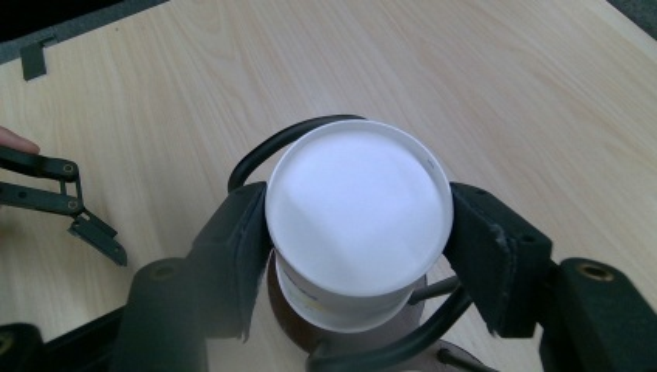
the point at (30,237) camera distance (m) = 0.264
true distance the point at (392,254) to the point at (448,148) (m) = 0.211
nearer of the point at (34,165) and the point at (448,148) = point at (34,165)
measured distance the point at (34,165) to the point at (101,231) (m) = 0.051
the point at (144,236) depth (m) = 0.259
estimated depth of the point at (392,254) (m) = 0.084
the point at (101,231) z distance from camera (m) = 0.207
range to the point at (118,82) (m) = 0.319
